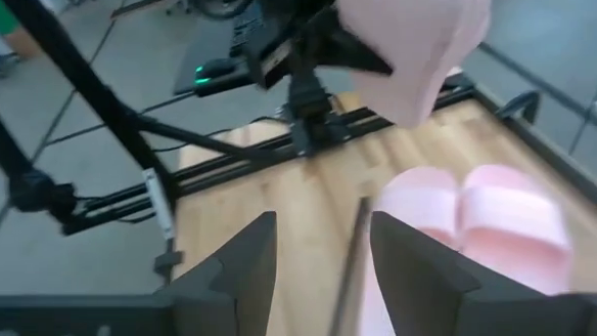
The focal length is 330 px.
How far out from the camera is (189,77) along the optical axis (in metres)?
1.05

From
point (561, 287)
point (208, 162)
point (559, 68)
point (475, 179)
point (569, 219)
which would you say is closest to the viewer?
point (561, 287)

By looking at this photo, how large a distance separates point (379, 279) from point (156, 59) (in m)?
4.15

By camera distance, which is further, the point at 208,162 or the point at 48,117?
the point at 48,117

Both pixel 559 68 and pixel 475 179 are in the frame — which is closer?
pixel 475 179

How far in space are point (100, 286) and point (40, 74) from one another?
418.0 cm

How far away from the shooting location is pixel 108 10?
540.2 cm

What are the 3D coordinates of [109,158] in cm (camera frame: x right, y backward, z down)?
(-154.5, -269.6, -7.9)

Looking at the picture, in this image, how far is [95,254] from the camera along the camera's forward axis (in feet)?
6.37

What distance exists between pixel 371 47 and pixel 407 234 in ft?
0.73

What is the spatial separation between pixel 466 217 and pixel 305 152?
1.430 feet

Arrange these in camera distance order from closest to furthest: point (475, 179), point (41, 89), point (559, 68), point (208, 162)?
point (475, 179), point (208, 162), point (559, 68), point (41, 89)

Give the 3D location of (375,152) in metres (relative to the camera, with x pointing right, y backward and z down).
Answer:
(0.168, -0.725, -0.035)

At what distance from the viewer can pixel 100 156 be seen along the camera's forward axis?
2757 mm

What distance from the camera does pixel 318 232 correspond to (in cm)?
62.3

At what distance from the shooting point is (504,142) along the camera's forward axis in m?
0.66

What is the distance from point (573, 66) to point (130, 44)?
4.64 m

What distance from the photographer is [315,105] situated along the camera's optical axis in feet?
2.31

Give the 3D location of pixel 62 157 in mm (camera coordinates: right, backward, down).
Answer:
(-2091, -2908, -95)

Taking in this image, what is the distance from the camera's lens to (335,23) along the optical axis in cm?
27.4

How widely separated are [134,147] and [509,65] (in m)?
2.32

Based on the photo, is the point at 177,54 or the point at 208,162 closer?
the point at 208,162

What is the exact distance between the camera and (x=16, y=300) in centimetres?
3.5
